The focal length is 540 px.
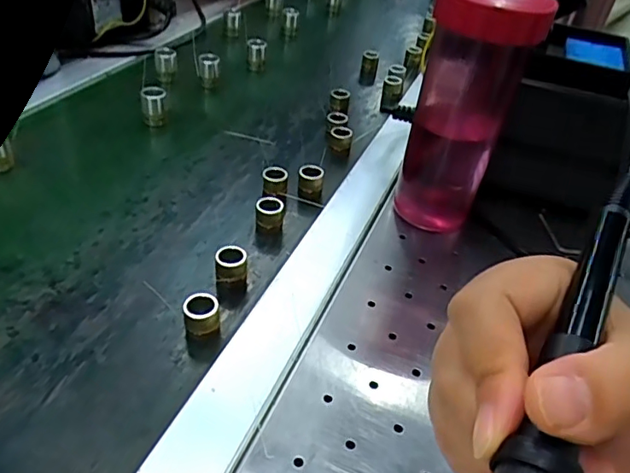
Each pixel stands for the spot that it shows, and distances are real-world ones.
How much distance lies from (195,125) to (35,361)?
30.0 centimetres

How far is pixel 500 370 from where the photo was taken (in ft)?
0.50

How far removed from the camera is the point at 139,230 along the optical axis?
0.39 m

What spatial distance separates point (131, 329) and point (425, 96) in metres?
0.25

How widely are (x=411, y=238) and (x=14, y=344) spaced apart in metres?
0.27

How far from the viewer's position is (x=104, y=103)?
1.898 ft

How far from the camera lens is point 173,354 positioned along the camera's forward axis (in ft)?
1.00

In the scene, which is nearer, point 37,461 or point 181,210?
point 37,461

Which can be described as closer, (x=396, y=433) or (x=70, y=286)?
(x=396, y=433)

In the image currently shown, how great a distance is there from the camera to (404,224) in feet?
1.37

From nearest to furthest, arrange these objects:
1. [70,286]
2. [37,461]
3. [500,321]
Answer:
1. [500,321]
2. [37,461]
3. [70,286]

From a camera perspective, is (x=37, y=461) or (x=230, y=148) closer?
(x=37, y=461)

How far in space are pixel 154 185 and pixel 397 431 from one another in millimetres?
278

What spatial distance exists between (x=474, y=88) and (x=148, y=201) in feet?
0.85

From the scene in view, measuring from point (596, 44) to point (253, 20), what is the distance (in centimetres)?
58.1

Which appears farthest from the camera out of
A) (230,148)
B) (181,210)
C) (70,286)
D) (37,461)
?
(230,148)

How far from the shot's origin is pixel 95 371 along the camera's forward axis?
29.5 cm

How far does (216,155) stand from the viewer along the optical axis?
487 millimetres

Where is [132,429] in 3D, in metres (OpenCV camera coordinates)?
(-0.090, 0.095, 0.267)

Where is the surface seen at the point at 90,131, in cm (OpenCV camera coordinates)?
(-21.1, -9.9, 50.6)

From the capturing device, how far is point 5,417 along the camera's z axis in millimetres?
267

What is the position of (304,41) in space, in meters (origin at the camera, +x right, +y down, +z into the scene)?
(-0.022, -0.397, 1.096)

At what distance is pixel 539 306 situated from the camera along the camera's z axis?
0.17m
